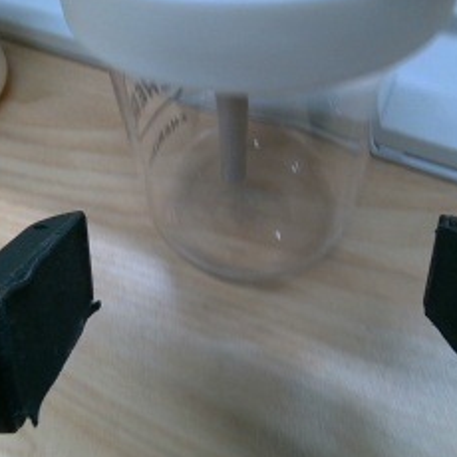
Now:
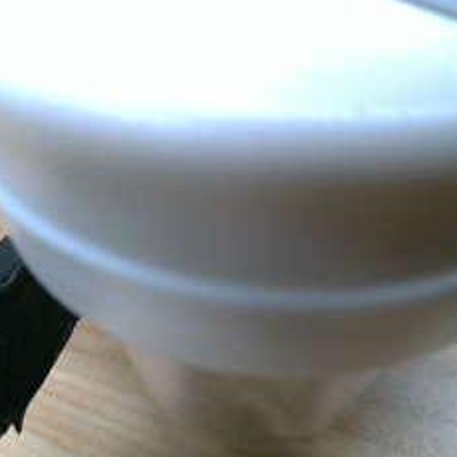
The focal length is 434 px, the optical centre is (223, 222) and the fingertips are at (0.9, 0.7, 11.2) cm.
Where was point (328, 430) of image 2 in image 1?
[321, 262]
